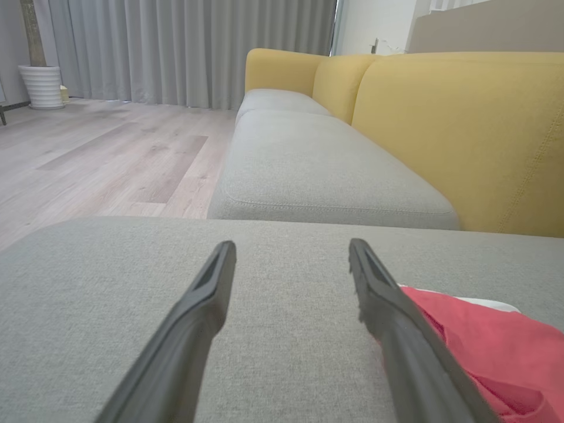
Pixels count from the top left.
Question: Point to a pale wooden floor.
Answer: 32,158

